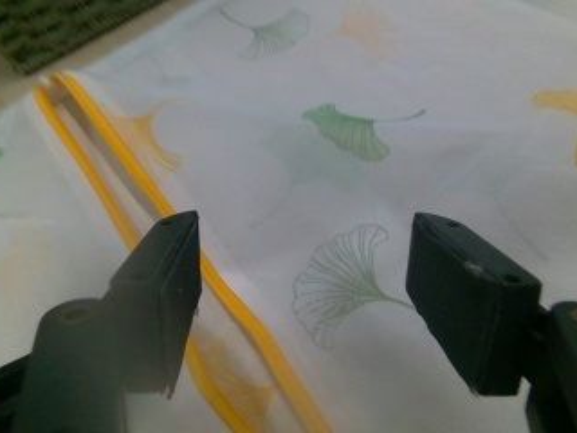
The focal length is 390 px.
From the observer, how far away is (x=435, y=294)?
9.0cm

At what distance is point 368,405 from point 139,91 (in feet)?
0.639

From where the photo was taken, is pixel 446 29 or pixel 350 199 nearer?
pixel 350 199

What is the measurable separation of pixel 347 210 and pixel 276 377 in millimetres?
72

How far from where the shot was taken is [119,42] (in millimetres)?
255

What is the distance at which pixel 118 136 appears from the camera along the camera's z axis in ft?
0.650

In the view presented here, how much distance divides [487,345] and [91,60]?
271 mm

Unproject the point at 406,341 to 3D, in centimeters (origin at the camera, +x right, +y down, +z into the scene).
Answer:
(4.1, 4.4, 13.8)

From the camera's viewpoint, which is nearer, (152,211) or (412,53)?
(152,211)

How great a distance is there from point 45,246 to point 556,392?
190 mm

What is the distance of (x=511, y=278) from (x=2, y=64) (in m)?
0.318

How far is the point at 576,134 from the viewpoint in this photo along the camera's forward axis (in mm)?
172

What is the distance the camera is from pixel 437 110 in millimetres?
187

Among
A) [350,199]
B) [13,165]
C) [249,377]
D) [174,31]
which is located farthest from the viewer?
[174,31]

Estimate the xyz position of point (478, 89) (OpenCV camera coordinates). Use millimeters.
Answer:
(91, -61, 190)

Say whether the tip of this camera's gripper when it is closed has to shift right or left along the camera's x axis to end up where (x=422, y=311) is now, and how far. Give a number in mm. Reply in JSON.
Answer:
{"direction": "right", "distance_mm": 29}

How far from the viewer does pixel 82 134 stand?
0.203m

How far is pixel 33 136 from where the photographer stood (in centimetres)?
20.2

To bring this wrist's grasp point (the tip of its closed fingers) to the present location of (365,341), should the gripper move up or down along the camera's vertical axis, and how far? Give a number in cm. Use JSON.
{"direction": "down", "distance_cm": 3.8}

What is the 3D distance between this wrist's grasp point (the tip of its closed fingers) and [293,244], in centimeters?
4.9

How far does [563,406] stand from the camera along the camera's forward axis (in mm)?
62

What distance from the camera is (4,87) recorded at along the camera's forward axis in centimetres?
24.1

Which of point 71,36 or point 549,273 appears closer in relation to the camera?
point 549,273

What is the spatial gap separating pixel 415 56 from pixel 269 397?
0.584ft

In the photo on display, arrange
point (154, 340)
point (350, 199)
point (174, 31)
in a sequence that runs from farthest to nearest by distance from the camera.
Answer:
point (174, 31)
point (350, 199)
point (154, 340)

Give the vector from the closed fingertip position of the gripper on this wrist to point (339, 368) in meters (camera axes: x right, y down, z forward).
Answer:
(0.014, 0.046, 0.023)

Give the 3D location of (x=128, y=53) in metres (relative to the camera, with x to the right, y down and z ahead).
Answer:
(-0.100, -0.102, 0.240)
